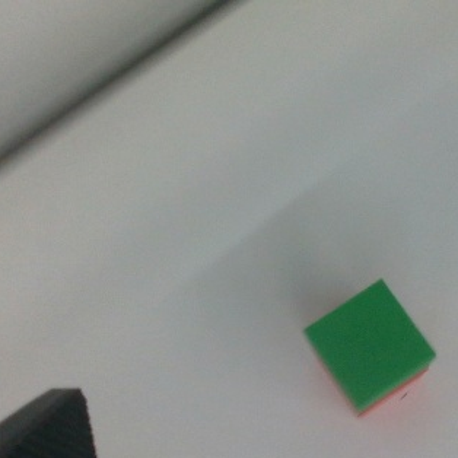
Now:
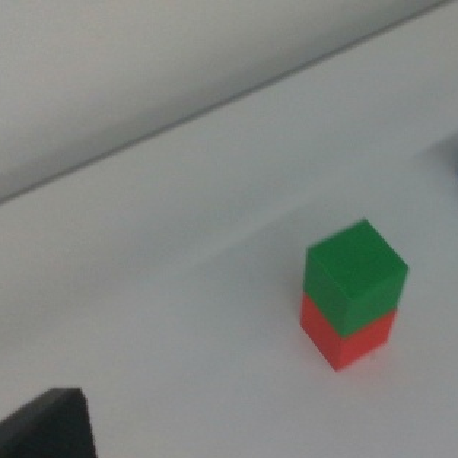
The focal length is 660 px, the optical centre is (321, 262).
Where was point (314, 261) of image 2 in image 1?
[318, 343]
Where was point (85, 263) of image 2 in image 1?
[66, 278]
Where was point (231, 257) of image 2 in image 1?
[236, 260]
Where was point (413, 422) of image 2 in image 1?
out of view
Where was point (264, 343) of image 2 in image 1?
[275, 380]
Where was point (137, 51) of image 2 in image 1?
out of view
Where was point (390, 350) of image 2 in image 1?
[426, 388]
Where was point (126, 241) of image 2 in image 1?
[111, 245]
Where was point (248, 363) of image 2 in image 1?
[256, 408]
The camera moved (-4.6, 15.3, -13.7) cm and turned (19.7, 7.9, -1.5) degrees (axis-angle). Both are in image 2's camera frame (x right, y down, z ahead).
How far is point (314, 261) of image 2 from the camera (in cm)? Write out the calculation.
In image 1: (318, 343)
Lens distortion: small
Corrected for the turn = (318, 343) rotated by (-19.7, -7.9, 1.5) degrees = (214, 595)
Disparity in y = 595 - 261 = 334 px
Pixels from centre = 595 - 262 = 333 px
Depth = (focal length · move down - pixels from centre · move ahead) / disparity = (660 · 15.3 - 333 · (-13.7)) / 334 = (10098 - (-4562.1)) / 334 = 14660.1 / 334 = 43.9 cm
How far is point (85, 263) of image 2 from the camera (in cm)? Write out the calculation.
In image 1: (66, 278)
Lens distortion: small
Corrected for the turn = (66, 278) rotated by (-19.7, -7.9, 1.5) degrees = (-73, 517)
Disparity in y = 517 - 263 = 254 px
Pixels from centre = 517 - 262 = 255 px
Depth = (focal length · move down - pixels from centre · move ahead) / disparity = (660 · 15.3 - 255 · (-13.7)) / 254 = (10098 - (-3493.5)) / 254 = 13591.5 / 254 = 53.5 cm
